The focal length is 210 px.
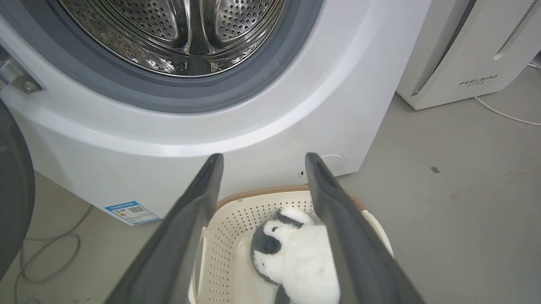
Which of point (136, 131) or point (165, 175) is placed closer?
point (136, 131)

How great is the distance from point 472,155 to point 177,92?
0.781 meters

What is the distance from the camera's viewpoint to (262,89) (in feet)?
1.025

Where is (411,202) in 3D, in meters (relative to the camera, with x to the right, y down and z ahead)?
(0.362, 0.140, 0.507)

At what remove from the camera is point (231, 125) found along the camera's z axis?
354 millimetres

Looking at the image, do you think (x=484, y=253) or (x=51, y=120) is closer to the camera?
(x=51, y=120)

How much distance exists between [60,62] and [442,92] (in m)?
0.888

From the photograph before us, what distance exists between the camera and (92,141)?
0.986 feet

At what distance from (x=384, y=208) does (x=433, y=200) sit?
0.422 ft

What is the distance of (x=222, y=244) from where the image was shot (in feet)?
1.413

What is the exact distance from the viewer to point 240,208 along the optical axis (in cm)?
42.5

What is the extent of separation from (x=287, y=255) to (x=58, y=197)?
0.762 m

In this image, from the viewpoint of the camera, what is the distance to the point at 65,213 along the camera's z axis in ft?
1.961

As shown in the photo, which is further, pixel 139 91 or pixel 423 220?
pixel 423 220

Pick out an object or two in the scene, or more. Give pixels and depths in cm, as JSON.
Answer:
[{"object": "toy", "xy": [291, 258], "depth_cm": 35.8}]

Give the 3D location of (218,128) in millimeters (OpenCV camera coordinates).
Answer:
(-85, -31, 354)

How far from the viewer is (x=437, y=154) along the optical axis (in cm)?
58.3

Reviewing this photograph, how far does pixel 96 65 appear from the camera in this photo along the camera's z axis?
0.259 meters
